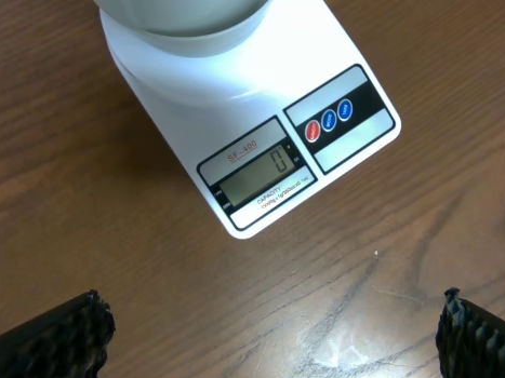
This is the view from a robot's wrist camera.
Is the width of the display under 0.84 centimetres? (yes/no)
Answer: No.
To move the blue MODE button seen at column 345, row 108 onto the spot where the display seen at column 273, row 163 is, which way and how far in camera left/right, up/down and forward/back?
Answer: 5.2 centimetres left, 4.1 centimetres down, 0.7 centimetres back.
